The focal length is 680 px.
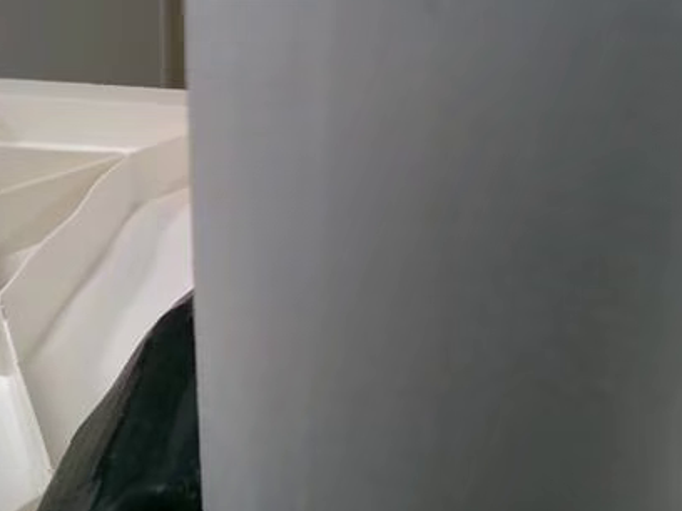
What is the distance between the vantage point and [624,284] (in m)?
0.05

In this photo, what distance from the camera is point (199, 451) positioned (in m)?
0.06

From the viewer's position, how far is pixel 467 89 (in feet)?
0.16

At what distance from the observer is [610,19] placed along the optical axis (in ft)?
0.15

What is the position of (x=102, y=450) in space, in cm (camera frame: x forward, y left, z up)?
(6.3, 2.2, -1.8)

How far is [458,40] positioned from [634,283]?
0.02 metres

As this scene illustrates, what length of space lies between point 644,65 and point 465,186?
0.58 inches

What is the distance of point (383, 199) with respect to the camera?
0.05 m

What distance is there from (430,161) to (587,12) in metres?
0.01

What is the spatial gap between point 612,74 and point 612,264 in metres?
0.01

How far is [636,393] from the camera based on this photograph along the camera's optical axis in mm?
58

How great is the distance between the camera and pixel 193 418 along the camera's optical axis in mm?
65

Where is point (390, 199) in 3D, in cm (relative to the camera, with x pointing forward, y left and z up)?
(5.1, -0.4, 0.4)

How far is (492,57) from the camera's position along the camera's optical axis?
0.05 metres

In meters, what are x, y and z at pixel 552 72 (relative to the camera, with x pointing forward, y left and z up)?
(0.047, -0.015, 0.013)

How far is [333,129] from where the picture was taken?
0.05 meters
